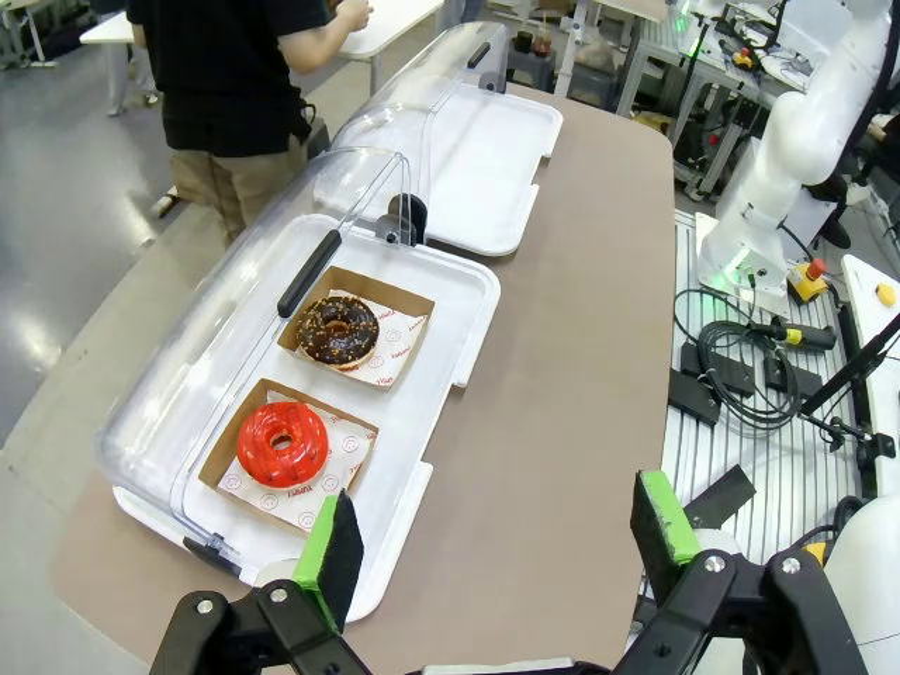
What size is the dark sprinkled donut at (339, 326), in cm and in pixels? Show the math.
Actual size ~ 9.2 cm
Opposite edges: (298, 333), (378, 333)
Size in the image = 378 - 298 = 80 px
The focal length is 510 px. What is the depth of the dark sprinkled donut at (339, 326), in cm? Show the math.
Depth = focal length * actual size / size in the image = 510 * 9.2 / 80 = 58.6 cm
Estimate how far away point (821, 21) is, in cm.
158.1
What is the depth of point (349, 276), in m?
0.607
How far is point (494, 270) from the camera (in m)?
0.687
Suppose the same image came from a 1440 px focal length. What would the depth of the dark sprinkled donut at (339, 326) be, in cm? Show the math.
Depth = focal length * actual size / size in the image = 1440 * 9.2 / 80 = 165.6 cm
